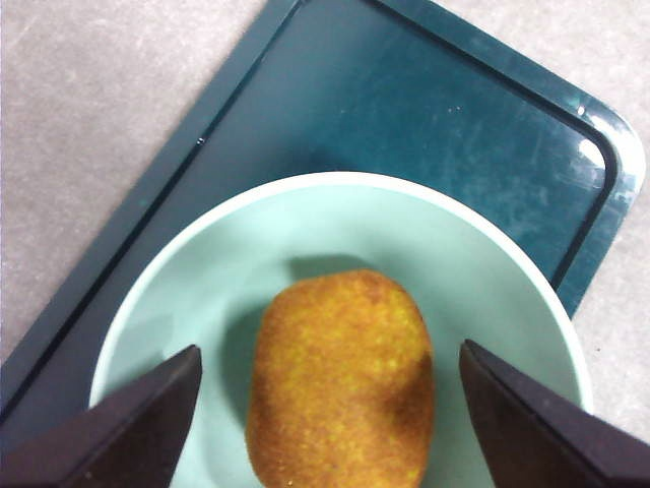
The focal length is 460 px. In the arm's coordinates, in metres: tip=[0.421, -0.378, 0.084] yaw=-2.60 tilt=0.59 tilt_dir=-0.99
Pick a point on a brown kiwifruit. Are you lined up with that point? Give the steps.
Brown kiwifruit: pixel (341, 380)
Spot straight below the gripper: (336, 355)
Gap right in the image ≈ 0.002 m
Gap up in the image ≈ -0.007 m
Image right, in the arm's axes = (cos(yaw), sin(yaw)) = (cos(-2.60), sin(-2.60)) = (-0.857, -0.516)
Image up, in the arm's axes = (-sin(yaw), cos(yaw)) = (0.516, -0.857)
Move = gap right · image right + gap up · image up = 0.002 · (-0.857, -0.516) + (-0.007) · (0.516, -0.857) = (-0.005, 0.005) m
Goal = tip + move = (0.421, -0.378) + (-0.005, 0.005) = (0.416, -0.373) m
Length of the move = √((-0.005)² + 0.005²) = 0.007 m
Lined up (within 0.02 m)? 0.007 < 0.02, so yes
